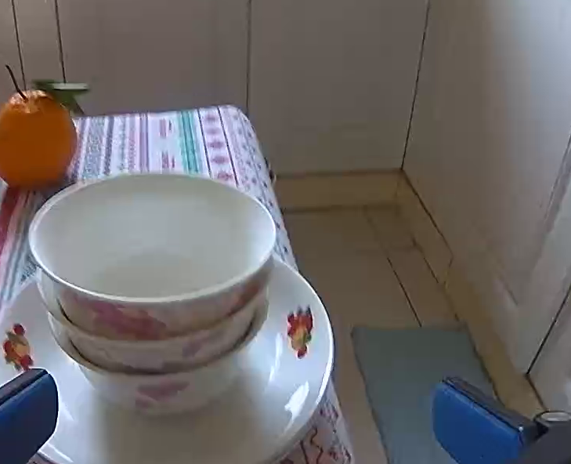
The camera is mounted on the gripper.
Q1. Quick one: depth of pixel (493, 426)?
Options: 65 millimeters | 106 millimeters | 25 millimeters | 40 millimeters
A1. 106 millimeters

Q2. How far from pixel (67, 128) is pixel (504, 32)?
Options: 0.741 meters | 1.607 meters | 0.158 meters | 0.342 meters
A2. 0.741 meters

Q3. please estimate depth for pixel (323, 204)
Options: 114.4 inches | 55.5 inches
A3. 55.5 inches

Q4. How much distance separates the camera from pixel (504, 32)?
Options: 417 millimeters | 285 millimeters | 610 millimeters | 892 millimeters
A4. 892 millimeters

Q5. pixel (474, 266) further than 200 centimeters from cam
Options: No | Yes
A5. No

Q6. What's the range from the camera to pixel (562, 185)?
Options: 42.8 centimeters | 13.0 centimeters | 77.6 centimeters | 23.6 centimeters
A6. 77.6 centimeters

